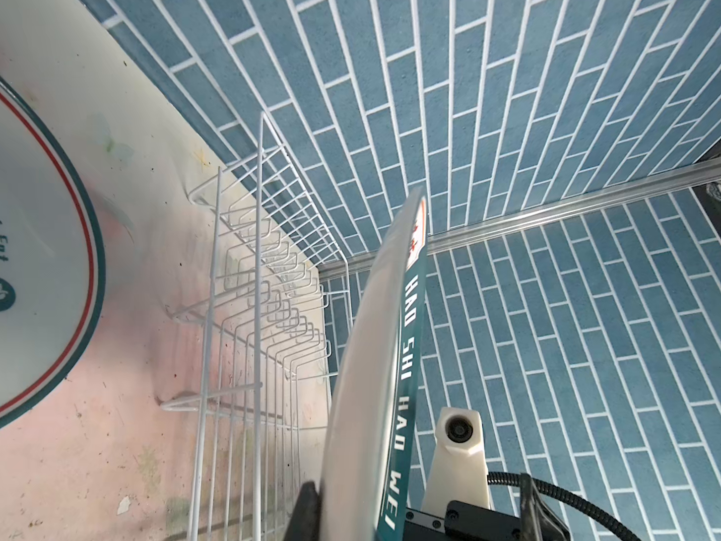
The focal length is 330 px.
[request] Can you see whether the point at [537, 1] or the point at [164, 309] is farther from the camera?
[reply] the point at [537, 1]
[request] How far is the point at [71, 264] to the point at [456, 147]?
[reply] approximately 57 cm
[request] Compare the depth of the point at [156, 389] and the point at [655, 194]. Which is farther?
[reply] the point at [655, 194]
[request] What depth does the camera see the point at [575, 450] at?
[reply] approximately 68 cm
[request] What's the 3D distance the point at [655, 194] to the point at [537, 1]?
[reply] approximately 60 cm
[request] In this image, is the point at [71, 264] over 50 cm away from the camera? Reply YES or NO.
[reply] NO
